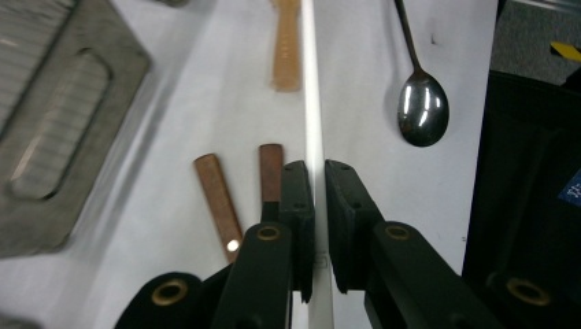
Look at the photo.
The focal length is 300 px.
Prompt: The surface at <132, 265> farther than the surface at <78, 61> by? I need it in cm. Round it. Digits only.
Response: 4

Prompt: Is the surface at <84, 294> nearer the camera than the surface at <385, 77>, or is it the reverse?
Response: surface at <84, 294>

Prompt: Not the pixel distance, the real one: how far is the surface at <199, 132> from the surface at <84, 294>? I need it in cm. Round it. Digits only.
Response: 12

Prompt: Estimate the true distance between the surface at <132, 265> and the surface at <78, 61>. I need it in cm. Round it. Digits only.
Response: 12

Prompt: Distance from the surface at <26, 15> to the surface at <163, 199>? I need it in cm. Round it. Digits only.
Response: 17

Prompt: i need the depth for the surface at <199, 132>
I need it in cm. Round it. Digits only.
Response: 21

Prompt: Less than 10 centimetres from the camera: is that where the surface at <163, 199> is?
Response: No.

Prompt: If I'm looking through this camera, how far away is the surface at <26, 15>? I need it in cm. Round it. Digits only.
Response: 22

